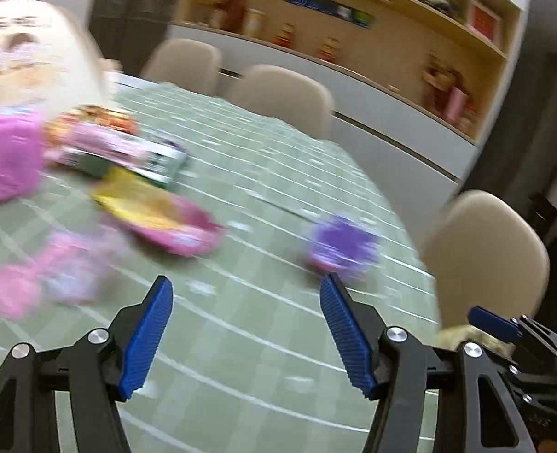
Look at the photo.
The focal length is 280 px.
Which is the closer of the two, the tabletop at (256,360) or the yellow-and-pink wrapper at (159,217)? -> The tabletop.
Which is the closer of the two, the spot at (422,94) or the pink box at (6,159)? -> The pink box at (6,159).
Which is the closer of the two, the spot at (144,53) or the spot at (26,199)? -> The spot at (26,199).
Which is the closer of the two, the spot at (39,102) or the spot at (203,114)? -> The spot at (39,102).
Can you tell how far the spot at (224,58) is from the camera? -> 120.3 cm.
How much distance separates the camera from the spot at (353,134)? -> 120.8 cm.
Estimate, in the real 3D scene, the distance from the yellow-and-pink wrapper at (159,217) to the tabletop at (256,360). -> 15.7 cm.
